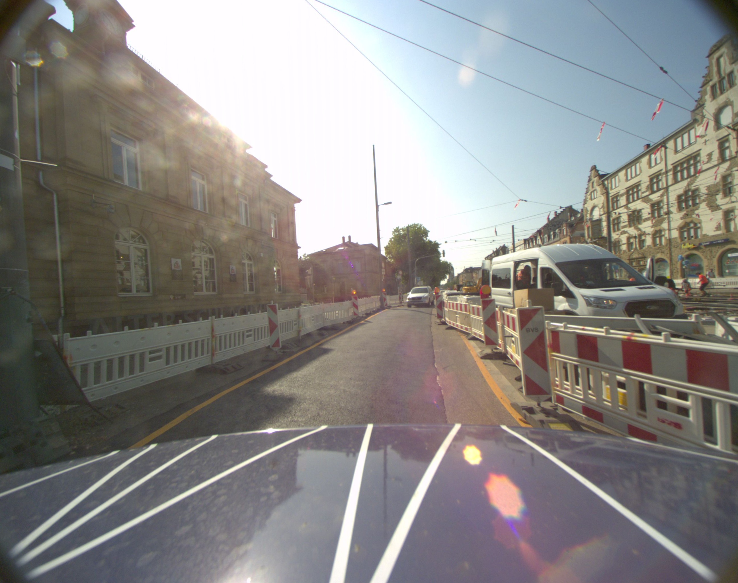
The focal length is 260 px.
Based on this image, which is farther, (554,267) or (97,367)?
(554,267)

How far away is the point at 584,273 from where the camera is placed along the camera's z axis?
6.88m

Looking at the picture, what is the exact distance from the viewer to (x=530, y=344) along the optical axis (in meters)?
2.97

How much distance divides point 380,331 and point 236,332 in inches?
207

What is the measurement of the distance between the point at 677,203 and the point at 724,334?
126 feet

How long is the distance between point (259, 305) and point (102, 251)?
28.7 ft

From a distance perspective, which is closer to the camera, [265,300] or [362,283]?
[265,300]

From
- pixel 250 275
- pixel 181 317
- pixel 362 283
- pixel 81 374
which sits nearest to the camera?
pixel 81 374

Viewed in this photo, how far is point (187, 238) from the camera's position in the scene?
1257 centimetres

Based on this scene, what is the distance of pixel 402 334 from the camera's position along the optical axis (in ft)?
32.5

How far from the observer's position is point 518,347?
3.01m

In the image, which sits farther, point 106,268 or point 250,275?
point 250,275

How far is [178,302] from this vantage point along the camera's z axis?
1199cm

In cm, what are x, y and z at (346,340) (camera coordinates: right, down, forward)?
(-75, 148, 830)

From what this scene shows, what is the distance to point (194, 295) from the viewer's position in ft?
43.0

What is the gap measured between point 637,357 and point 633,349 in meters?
0.51

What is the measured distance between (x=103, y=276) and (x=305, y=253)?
3736cm

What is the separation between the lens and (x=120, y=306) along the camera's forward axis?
9.74m

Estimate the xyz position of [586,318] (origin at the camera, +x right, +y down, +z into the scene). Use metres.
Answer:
(4.90, 0.56, 5.88)

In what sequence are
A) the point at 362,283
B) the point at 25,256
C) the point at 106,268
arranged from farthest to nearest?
the point at 362,283 → the point at 106,268 → the point at 25,256

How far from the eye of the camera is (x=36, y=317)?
26.3ft

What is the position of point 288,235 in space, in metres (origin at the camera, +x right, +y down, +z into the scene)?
(-7.15, -5.15, 22.60)

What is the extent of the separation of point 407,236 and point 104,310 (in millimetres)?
53023
